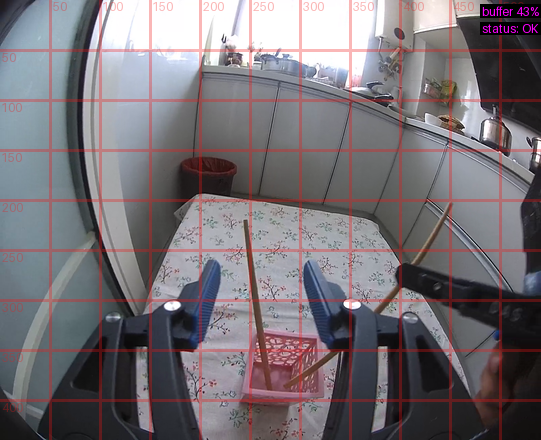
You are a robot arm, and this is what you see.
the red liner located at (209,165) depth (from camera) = 102.4 cm
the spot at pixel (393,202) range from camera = 108.2 cm
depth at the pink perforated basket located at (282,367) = 23.3 cm
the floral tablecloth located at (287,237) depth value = 51.0 cm
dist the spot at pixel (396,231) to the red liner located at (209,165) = 110.9 cm
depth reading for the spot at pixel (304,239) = 51.1 cm
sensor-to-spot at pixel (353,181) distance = 116.5 cm
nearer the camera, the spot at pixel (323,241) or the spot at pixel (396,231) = The spot at pixel (323,241)
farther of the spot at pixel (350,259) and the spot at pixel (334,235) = The spot at pixel (334,235)
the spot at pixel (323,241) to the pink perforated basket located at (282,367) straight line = 34.6 cm
